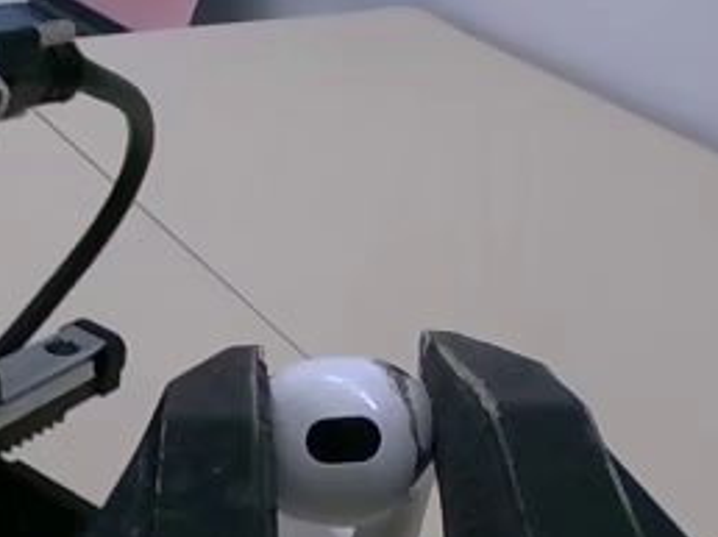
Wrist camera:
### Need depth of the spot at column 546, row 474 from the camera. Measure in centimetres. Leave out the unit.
7.5

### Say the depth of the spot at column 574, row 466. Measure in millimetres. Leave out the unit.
76

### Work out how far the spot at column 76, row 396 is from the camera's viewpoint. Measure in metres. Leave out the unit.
0.189

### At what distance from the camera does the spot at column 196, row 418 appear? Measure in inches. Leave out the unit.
3.2

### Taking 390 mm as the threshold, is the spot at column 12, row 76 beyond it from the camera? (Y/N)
N.

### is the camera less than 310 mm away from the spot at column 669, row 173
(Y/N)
N.

